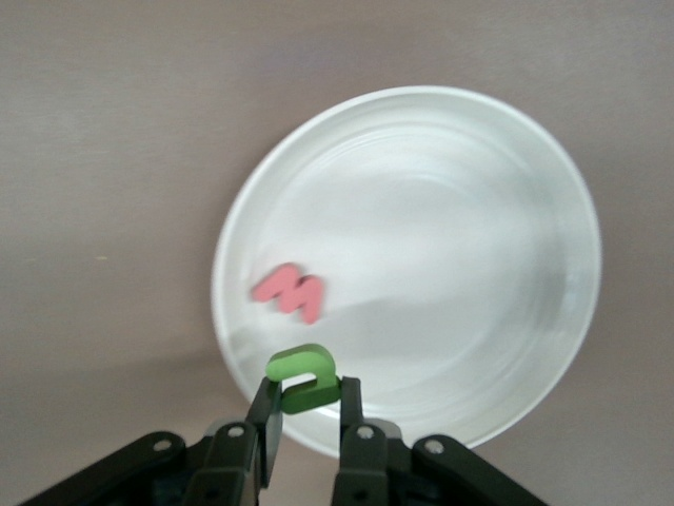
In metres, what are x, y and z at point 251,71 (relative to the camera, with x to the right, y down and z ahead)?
(-0.042, -0.088, 0.195)

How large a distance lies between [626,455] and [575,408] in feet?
0.189

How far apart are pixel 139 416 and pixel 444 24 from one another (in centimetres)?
26.5

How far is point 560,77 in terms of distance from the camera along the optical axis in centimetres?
21.2

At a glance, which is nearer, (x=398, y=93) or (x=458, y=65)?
(x=398, y=93)

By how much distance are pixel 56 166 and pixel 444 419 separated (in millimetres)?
246

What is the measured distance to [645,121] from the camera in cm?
22.3

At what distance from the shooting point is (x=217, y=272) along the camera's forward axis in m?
0.188

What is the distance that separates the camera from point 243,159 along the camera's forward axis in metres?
0.203

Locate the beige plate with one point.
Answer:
(495,265)

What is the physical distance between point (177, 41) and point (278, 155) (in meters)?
0.074

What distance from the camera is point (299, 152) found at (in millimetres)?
188

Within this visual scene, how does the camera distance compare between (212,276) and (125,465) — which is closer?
(125,465)

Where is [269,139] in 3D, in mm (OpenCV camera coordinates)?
(-35, -57, 203)

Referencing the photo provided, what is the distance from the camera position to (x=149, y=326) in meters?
0.217

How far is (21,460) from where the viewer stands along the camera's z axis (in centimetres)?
22.6

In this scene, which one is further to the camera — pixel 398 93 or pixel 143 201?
pixel 143 201

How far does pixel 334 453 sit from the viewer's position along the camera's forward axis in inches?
8.67
